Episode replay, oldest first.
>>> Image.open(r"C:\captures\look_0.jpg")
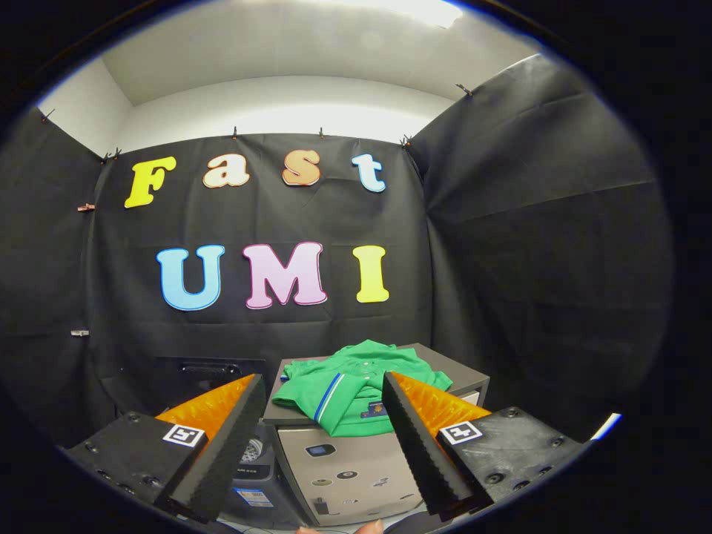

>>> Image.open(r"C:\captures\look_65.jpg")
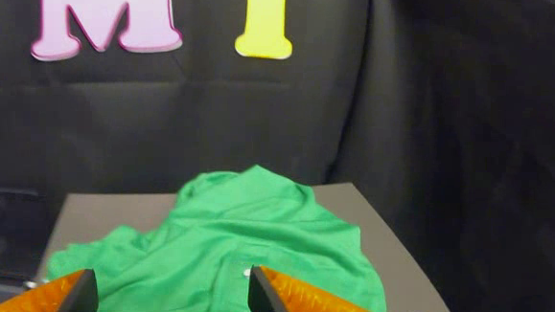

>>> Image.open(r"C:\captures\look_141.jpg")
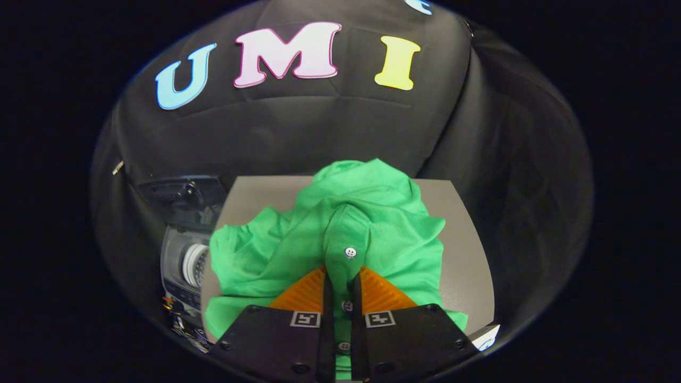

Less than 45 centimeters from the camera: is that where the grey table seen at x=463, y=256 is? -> Yep
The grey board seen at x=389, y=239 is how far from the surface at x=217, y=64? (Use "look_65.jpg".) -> 65.2 centimeters
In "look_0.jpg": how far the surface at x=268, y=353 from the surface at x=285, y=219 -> 72.8 centimeters
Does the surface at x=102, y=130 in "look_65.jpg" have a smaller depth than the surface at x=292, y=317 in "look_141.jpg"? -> Nope
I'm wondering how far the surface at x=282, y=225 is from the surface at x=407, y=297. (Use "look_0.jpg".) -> 75.0 centimeters
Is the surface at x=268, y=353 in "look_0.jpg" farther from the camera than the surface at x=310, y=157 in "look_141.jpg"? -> Yep
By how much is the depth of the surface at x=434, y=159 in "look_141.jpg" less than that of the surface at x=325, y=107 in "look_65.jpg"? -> 18.0 centimeters
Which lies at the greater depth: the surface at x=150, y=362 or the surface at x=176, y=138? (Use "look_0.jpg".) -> The surface at x=176, y=138
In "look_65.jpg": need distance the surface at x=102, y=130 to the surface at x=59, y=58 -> 24.7 centimeters
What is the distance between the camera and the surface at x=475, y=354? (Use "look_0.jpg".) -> 99.2 centimeters
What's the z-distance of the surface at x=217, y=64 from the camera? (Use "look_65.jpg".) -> 78.6 centimeters
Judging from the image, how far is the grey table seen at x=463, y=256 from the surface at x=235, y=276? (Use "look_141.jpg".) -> 30.8 centimeters
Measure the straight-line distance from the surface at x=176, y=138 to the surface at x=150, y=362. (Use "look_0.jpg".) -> 155.2 centimeters
